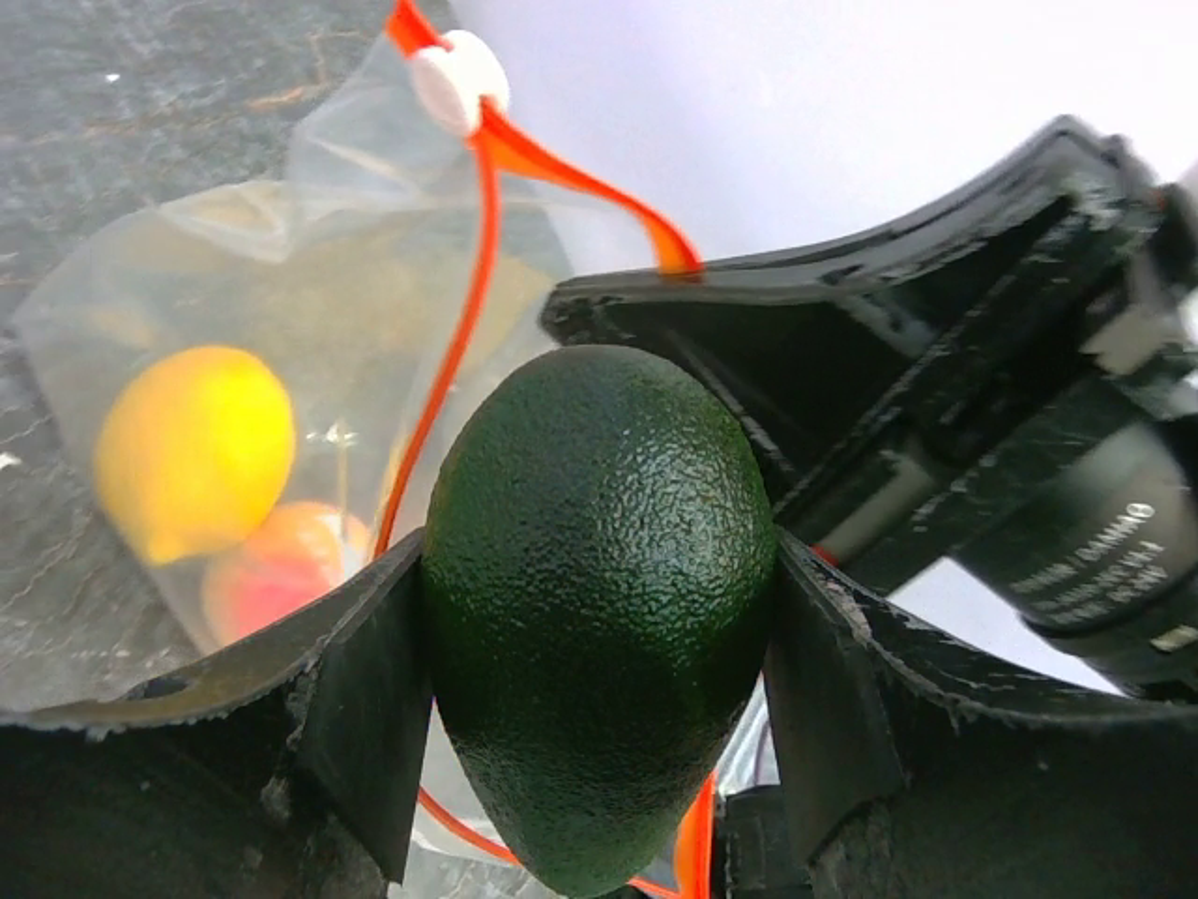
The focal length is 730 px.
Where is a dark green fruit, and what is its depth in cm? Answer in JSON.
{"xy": [599, 598], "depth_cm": 10.2}
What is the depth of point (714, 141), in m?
0.652
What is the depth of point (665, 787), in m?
0.110
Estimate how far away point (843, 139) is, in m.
0.604
